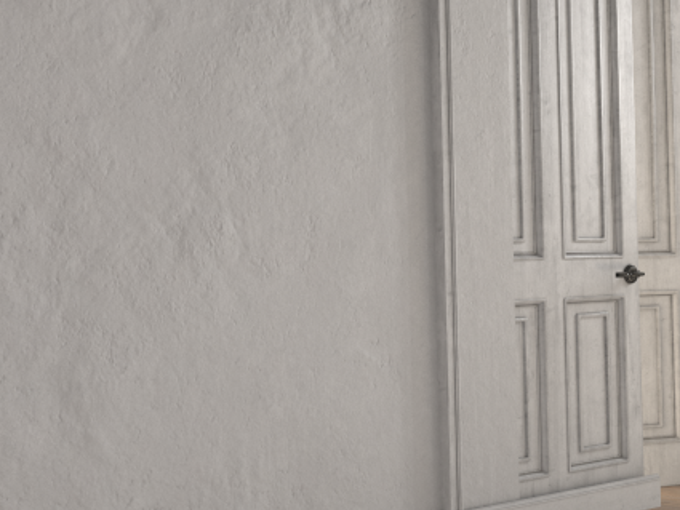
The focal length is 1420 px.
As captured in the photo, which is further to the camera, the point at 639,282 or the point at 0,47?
the point at 639,282

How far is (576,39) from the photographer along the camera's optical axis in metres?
5.75

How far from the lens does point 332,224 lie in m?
4.87

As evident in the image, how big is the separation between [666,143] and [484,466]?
6.56 ft

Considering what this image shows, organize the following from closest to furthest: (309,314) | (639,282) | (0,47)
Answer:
1. (0,47)
2. (309,314)
3. (639,282)

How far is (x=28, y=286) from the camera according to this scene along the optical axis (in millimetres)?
4167

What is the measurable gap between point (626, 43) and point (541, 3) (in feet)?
1.76

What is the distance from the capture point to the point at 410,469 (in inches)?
200

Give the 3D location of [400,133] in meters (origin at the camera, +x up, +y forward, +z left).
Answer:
(0.44, 5.08, -0.22)

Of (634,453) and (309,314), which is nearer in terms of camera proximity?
(309,314)

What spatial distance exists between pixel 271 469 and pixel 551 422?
1.38 metres

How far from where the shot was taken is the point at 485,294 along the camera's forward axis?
17.5 feet

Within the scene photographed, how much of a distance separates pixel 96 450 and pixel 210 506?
0.45 metres

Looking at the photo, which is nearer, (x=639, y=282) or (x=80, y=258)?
(x=80, y=258)

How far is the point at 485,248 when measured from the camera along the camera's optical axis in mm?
5339

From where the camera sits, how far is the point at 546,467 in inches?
219

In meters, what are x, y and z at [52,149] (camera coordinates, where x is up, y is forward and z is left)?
(0.31, 4.22, 0.84)

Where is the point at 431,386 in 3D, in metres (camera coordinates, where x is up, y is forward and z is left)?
(-0.48, 5.15, -0.33)

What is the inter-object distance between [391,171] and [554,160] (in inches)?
34.9

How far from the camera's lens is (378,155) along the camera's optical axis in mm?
5009

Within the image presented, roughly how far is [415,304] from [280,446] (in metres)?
0.76

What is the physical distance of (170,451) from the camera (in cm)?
446

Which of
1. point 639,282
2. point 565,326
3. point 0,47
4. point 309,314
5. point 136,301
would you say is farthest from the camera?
point 639,282
